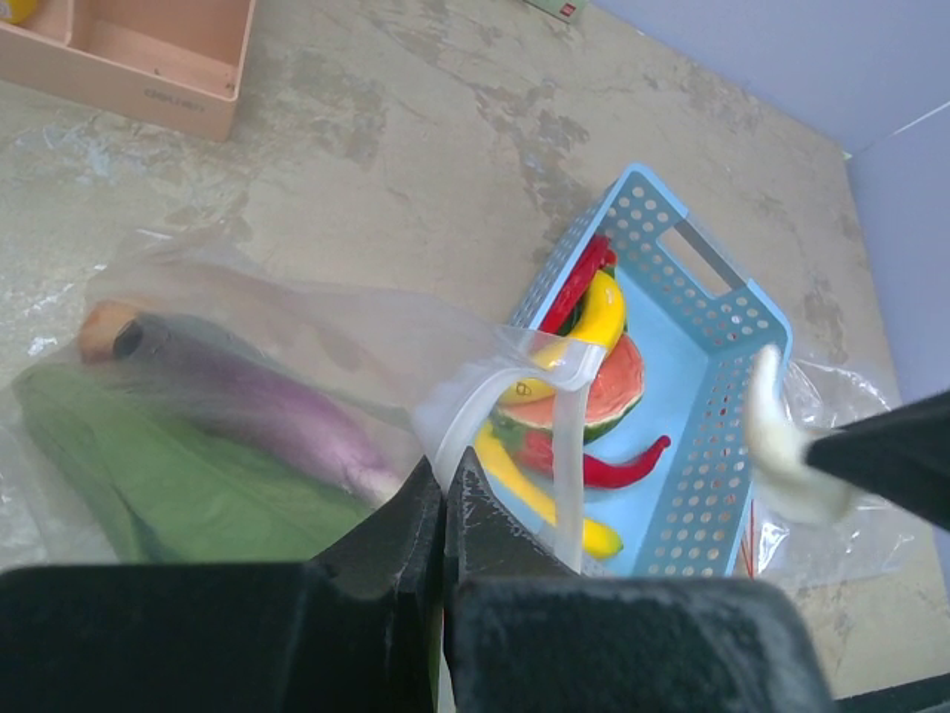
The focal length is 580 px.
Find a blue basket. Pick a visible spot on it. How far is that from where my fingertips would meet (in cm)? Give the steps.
Where the fingertips would meet: pixel (450, 458), depth: about 14.8 cm
Blue basket: pixel (698, 334), depth: about 53.7 cm
Ahead = object depth - fingertip depth = 53.7 - 14.8 = 38.9 cm
Right of the fingertips: about 20.9 cm
Down from the fingertips: about -5.0 cm
Straight-line distance = sqrt(ahead^2 + right^2 + down^2) = sqrt(38.9^2 + 20.9^2 + (-5.0)^2) = 44.4 cm
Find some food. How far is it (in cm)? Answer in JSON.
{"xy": [175, 493], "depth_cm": 27.2}
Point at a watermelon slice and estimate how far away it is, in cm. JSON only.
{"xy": [618, 385], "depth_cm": 43.6}
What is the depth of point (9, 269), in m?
0.293
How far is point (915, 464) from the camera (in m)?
0.258
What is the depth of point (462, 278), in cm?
43.7
